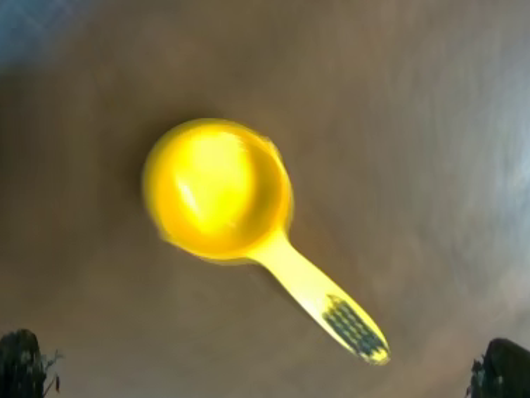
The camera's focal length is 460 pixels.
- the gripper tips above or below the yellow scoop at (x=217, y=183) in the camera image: below
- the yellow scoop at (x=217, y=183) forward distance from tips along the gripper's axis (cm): 14.6
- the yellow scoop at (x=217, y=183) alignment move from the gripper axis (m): left 0.026 and down 0.024
